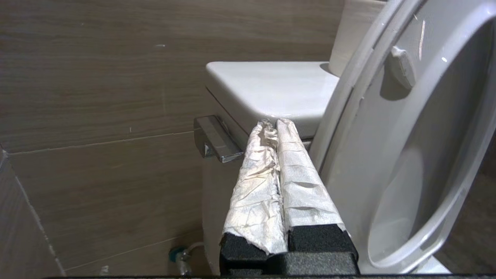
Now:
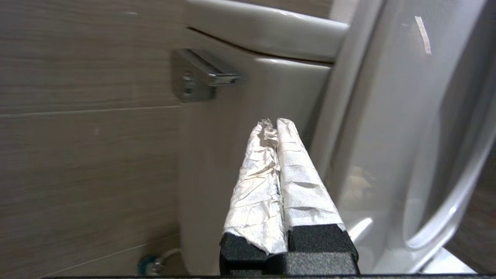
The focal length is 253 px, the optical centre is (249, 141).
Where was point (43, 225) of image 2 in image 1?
[99, 224]
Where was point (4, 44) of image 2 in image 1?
[73, 97]
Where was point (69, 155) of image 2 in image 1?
[116, 172]
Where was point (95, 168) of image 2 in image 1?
[136, 181]
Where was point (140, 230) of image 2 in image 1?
[171, 227]
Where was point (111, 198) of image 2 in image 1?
[148, 203]
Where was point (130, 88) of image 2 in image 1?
[162, 119]
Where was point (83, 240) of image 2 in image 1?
[127, 234]
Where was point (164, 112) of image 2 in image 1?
[190, 135]
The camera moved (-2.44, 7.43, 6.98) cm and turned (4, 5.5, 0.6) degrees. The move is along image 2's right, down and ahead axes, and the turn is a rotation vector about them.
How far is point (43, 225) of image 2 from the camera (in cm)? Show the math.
Match in image 1: (99, 224)
Lens distortion: small
Corrected for the turn = (99, 224) rotated by (-4, -5.5, -0.6) degrees = (60, 252)
Shift in y = 252 - 225 = 27 px
Pixels from centre = 252 - 141 = 111 px
Depth = (focal length * move down - pixels from centre * move ahead) / shift = (253 * 7.43 - 111 * 6.98) / 27 = (1879.79 - 774.78) / 27 = 1105.01 / 27 = 40.9 cm
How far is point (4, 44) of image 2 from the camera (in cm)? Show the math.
Match in image 1: (73, 97)
Lens distortion: small
Corrected for the turn = (73, 97) rotated by (-4, -5.5, -0.6) degrees = (36, 114)
Shift in y = 114 - 44 = 70 px
Pixels from centre = 114 - 141 = -27 px
Depth = (focal length * move down - pixels from centre * move ahead) / shift = (253 * 7.43 - (-27) * 6.98) / 70 = (1879.79 - (-188.46)) / 70 = 2068.25 / 70 = 29.5 cm
